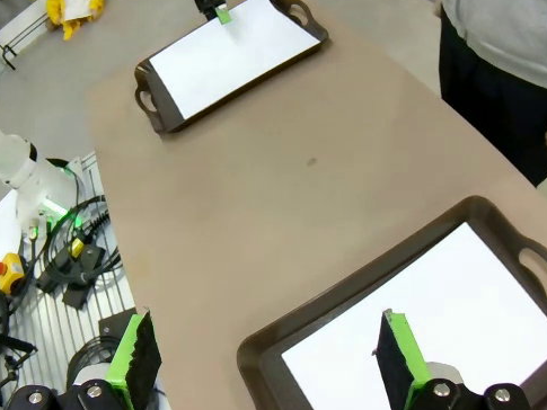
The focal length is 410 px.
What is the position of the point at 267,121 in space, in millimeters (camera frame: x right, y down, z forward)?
(-10, -148, 711)

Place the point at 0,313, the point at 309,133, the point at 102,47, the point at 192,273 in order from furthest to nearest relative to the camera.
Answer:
the point at 102,47 → the point at 0,313 → the point at 309,133 → the point at 192,273

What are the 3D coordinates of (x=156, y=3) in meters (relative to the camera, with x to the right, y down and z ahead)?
(-0.956, -1.652, 2.971)

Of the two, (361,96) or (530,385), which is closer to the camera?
(530,385)

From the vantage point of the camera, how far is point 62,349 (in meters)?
0.77

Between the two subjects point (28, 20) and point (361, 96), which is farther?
point (28, 20)

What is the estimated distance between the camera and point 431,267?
49.5 centimetres

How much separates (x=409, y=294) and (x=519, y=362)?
0.17m

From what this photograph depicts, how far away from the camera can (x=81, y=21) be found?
331.8cm

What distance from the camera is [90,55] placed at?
287.6cm

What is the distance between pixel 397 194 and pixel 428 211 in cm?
5.2

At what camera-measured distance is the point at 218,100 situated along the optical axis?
743 millimetres

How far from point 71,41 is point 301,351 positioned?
144.97 inches

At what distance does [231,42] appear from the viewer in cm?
85.6

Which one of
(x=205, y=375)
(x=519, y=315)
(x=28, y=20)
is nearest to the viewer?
(x=519, y=315)

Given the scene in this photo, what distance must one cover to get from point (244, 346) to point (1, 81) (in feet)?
13.88

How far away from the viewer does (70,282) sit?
81.3cm

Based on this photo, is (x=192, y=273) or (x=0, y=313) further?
(x=0, y=313)

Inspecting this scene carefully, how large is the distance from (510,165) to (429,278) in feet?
0.71

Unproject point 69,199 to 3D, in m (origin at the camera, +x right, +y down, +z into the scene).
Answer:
(-0.513, -0.012, 0.939)

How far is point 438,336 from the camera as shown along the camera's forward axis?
0.45 metres

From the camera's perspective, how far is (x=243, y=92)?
767mm

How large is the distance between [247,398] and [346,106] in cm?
48.5
